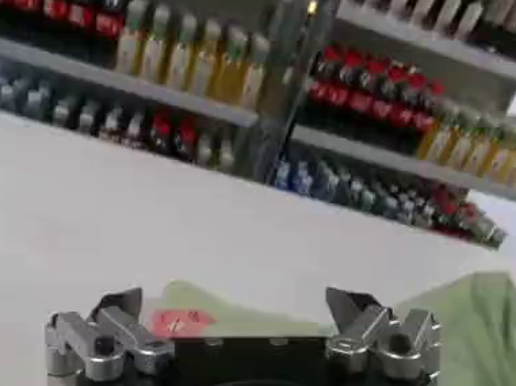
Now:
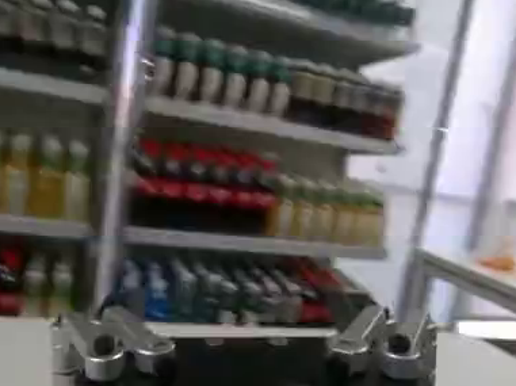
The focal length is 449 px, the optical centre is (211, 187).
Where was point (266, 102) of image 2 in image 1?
[453, 21]
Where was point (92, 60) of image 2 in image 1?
out of view
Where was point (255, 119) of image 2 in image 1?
[436, 39]
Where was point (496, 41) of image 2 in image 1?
out of view
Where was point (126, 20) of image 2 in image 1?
out of view
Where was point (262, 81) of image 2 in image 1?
out of view
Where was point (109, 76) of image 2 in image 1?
out of view
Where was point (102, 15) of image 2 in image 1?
out of view
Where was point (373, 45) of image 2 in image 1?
out of view
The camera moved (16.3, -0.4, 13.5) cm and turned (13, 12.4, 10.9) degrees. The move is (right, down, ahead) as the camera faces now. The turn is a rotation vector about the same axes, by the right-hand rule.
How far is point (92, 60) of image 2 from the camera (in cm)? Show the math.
Same point in image 1: out of view, so can't triangulate
Depth by eye ≈ 120.6 cm
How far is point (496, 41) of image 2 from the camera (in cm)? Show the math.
Same point in image 1: out of view, so can't triangulate
Depth by eye ≈ 235.5 cm
